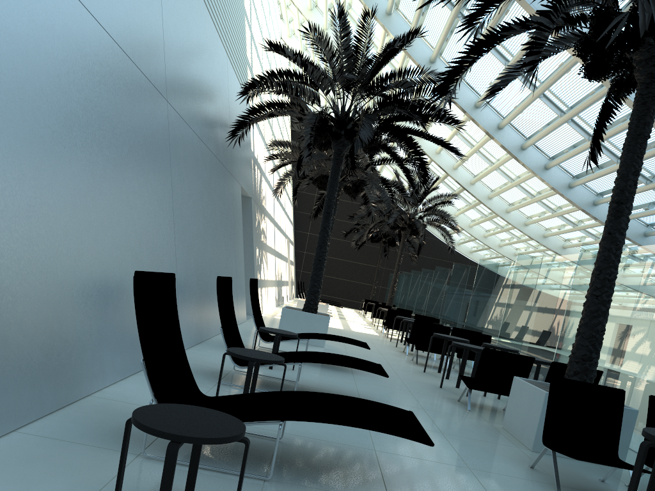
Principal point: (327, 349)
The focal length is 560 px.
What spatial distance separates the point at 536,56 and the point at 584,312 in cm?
275

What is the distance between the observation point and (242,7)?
47.3 feet

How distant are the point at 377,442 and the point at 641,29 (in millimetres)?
3941

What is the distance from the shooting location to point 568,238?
2338 centimetres

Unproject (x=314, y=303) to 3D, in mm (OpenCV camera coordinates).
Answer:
(-279, -961, 11849)

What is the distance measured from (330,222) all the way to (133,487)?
9388mm

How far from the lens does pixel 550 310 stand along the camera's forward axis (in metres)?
10.3

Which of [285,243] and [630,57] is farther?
[285,243]

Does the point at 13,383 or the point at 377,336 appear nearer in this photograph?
the point at 13,383

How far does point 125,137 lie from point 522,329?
851 cm

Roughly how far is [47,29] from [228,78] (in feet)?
28.5

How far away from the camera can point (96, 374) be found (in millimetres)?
4829

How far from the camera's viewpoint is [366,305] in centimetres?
2752

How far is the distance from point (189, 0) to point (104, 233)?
18.2ft

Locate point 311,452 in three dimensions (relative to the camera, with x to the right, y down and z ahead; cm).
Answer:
(-12, 80, 432)

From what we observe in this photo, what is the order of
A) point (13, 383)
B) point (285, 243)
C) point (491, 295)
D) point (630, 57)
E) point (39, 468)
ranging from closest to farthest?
point (39, 468)
point (13, 383)
point (630, 57)
point (491, 295)
point (285, 243)

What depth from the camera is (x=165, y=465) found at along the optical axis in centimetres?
248

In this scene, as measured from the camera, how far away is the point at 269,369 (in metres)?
7.66

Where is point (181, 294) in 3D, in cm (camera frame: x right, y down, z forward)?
(-202, -76, 770)

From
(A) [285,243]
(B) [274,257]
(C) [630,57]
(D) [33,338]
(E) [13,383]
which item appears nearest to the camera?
(E) [13,383]

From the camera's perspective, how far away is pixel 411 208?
23.7 m

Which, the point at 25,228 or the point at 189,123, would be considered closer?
the point at 25,228

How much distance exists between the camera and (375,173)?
15774 millimetres
